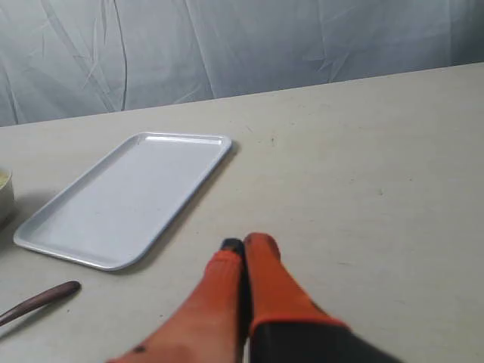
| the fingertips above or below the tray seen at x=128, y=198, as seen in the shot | below |
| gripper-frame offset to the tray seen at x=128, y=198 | 143 millimetres left / 133 millimetres down / 336 millimetres forward |
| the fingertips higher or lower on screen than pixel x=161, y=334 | higher |
